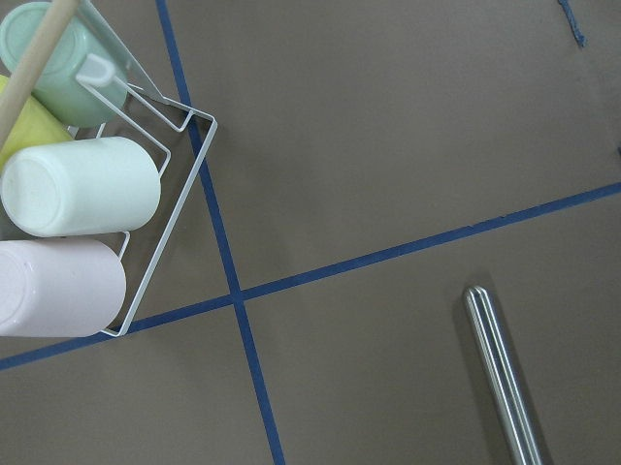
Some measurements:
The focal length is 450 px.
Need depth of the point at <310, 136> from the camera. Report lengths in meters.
0.449 m, roughly.
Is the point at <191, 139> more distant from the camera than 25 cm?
yes
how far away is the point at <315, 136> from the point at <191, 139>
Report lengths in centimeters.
I'd say 12.4 cm.
